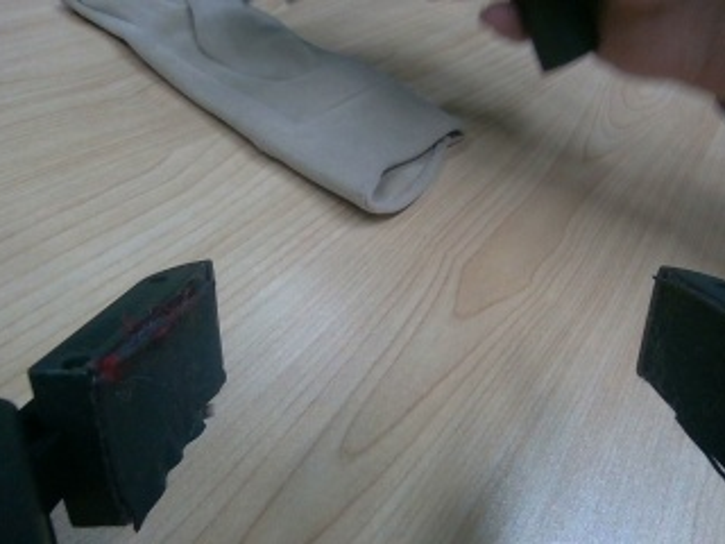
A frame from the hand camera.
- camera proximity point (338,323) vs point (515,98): point (338,323)
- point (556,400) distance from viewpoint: 14 cm
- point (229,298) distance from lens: 16 cm
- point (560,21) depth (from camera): 19 cm
